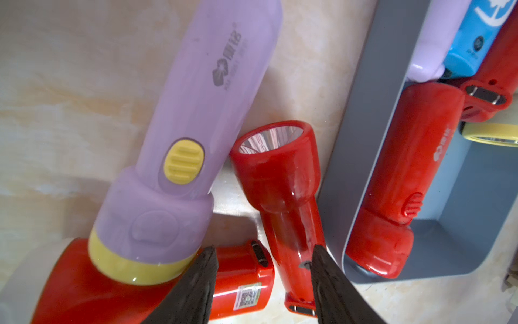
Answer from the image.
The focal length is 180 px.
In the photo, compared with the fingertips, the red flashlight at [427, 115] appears higher.
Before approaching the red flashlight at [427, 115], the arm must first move 0.102m right and 0.059m up.
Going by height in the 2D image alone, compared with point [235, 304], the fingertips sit higher.
